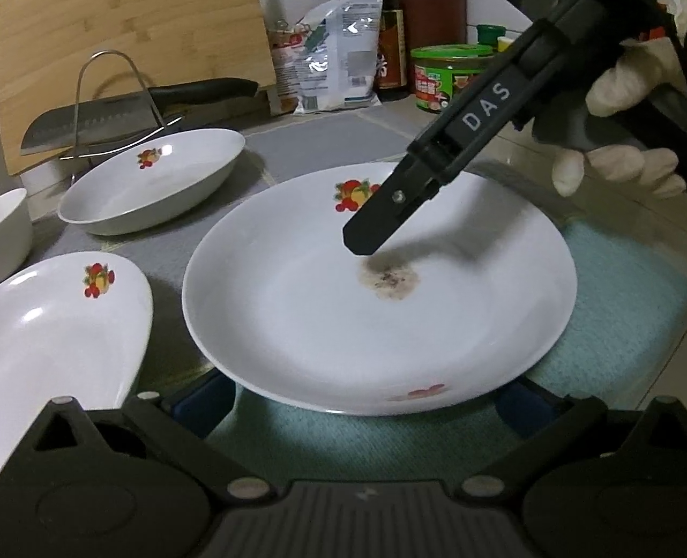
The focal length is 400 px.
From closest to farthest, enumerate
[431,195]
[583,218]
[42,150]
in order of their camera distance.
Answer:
1. [431,195]
2. [583,218]
3. [42,150]

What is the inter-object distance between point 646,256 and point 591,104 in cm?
12.1

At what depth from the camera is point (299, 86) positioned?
0.46 metres

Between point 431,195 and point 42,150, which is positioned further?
point 42,150

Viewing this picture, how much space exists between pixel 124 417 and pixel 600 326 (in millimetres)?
199

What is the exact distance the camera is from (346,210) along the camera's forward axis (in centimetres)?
24.7

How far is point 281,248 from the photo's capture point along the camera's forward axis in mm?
223

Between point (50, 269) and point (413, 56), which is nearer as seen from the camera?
point (50, 269)

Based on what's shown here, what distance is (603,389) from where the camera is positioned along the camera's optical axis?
0.14 metres

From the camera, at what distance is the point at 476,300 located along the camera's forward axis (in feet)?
0.60

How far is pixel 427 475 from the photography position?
12.7cm

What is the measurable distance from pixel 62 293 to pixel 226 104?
382 millimetres

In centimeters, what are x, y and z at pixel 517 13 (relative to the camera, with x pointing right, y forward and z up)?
(22.8, 41.0, 35.7)

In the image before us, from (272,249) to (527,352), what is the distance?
14.6 centimetres

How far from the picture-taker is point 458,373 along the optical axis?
14.8cm

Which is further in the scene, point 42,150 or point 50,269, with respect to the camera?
point 42,150

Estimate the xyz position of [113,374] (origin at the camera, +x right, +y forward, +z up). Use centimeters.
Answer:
(-11.2, 16.7, -4.6)

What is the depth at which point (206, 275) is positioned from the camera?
18.7 centimetres

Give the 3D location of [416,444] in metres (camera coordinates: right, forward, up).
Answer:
(0.026, 0.137, -0.061)

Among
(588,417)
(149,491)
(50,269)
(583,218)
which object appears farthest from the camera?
(583,218)

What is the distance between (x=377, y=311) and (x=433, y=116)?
333 mm

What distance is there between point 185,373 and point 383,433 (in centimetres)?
9.5

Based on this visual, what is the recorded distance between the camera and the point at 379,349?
0.17m
